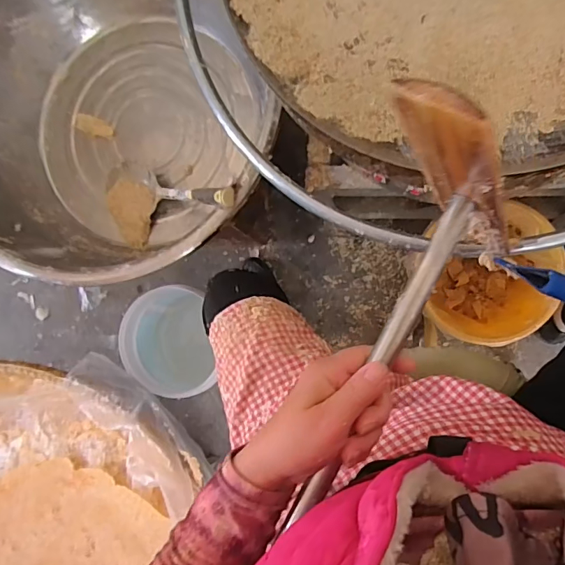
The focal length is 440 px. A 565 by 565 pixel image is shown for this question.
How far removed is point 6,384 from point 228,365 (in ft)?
1.378

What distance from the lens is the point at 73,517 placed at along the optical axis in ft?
2.356

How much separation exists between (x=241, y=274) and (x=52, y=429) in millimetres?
397

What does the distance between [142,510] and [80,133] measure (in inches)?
27.37

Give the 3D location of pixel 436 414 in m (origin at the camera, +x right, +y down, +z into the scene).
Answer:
(0.150, 0.129, 0.396)

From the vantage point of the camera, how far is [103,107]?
951mm

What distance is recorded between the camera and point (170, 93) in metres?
0.917

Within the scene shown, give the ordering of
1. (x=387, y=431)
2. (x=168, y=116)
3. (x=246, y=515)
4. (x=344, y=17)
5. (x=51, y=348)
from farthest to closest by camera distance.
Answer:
(x=51, y=348), (x=168, y=116), (x=344, y=17), (x=387, y=431), (x=246, y=515)

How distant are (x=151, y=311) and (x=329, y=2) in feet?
2.385

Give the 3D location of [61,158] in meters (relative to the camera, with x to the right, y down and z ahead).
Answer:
(-0.407, -0.224, 0.957)

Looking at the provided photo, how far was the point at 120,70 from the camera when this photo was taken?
0.955 m

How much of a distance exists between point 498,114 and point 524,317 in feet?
1.392

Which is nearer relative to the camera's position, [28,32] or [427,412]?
[427,412]

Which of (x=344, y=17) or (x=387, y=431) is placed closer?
(x=387, y=431)

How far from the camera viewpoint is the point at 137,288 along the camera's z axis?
116.2 cm

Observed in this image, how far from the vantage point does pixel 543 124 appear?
0.426 m

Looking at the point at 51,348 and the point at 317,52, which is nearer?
the point at 317,52

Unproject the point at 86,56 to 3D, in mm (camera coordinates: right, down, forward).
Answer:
(-354, -415, 959)

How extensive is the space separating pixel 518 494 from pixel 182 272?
100.7cm

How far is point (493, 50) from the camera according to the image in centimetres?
45.1

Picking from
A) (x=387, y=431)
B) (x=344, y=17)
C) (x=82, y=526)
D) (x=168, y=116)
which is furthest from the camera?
(x=168, y=116)

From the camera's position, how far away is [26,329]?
3.971ft

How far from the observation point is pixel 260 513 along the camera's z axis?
29.3 cm
